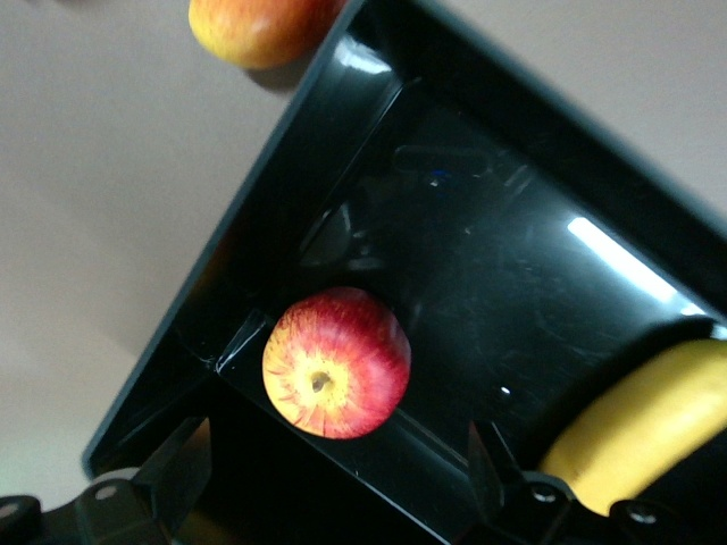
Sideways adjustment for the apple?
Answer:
Left 0.003m.
